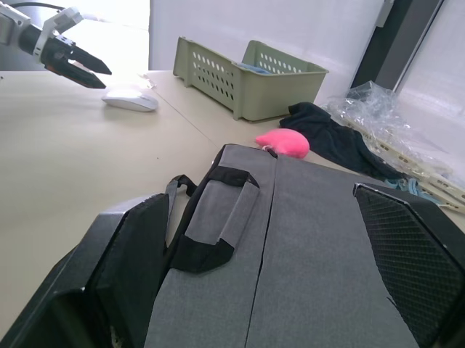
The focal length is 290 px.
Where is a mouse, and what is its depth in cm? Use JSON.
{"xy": [129, 99], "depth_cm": 56.9}
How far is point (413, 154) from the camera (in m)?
0.56
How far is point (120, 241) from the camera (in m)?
0.07
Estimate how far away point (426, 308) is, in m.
0.07
